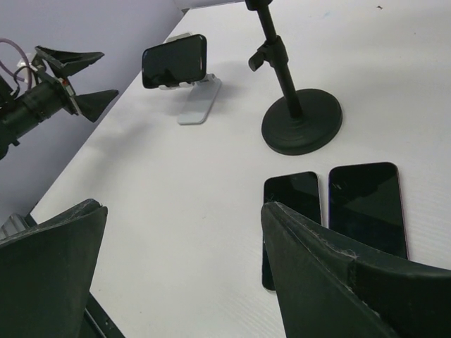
Input: you're the gripper. is the phone at column 365, row 201 less than 10 cm from your fingertips?
A: Yes
B: No
Output: B
